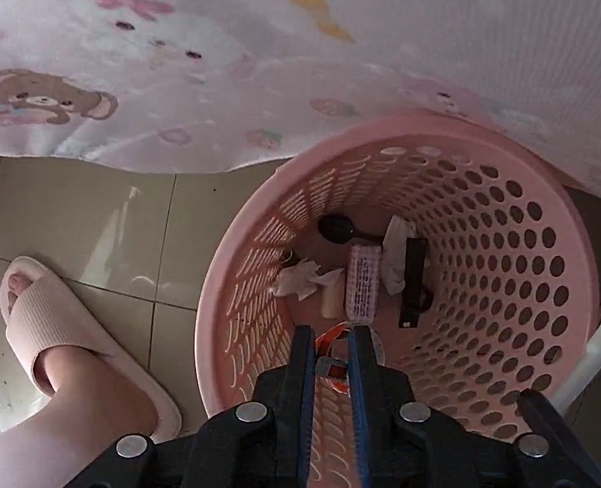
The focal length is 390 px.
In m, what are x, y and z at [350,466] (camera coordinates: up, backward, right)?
(-0.154, -0.236, 0.032)

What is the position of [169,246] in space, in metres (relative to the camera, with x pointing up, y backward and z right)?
(-0.003, -0.396, -0.139)

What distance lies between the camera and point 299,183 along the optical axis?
187mm

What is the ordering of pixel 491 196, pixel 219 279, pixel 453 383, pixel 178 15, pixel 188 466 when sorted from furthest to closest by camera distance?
1. pixel 453 383
2. pixel 491 196
3. pixel 219 279
4. pixel 178 15
5. pixel 188 466

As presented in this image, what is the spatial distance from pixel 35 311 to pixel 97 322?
7.5 cm

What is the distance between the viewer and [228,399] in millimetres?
193

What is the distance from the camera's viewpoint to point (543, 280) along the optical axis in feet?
0.77

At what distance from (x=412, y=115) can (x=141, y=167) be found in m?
0.21

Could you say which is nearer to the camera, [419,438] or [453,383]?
[419,438]

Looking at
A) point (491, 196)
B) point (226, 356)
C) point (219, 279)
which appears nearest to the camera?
point (219, 279)

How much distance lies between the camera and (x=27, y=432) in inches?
9.35

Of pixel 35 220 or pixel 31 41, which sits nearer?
pixel 31 41

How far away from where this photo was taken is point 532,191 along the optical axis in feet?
0.67

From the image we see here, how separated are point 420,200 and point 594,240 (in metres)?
0.30

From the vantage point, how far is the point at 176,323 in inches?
15.86

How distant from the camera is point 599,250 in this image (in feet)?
1.35

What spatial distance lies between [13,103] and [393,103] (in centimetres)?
19.2

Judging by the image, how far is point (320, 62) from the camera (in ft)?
0.43

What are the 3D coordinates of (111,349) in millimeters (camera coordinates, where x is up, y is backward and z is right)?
(-116, -380, -208)

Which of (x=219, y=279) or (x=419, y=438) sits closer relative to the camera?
(x=419, y=438)

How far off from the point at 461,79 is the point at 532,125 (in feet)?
0.13

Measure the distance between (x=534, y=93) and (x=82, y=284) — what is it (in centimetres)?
44.9

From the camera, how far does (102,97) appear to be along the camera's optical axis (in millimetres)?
180
